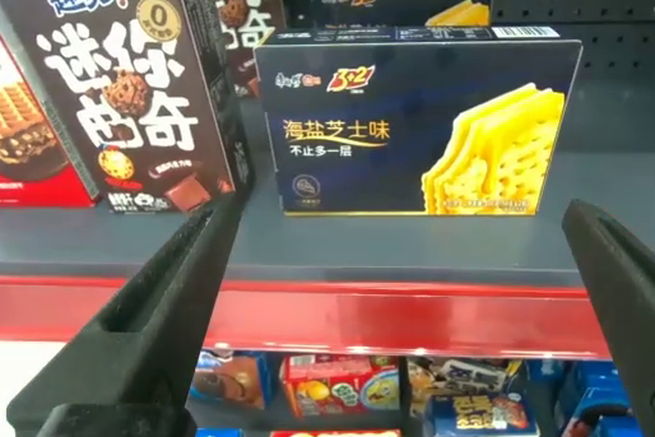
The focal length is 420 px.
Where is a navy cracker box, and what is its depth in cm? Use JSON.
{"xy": [419, 129], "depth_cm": 23.0}
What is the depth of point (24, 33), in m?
0.210
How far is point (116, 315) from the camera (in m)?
0.081
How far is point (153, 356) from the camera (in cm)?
7.7
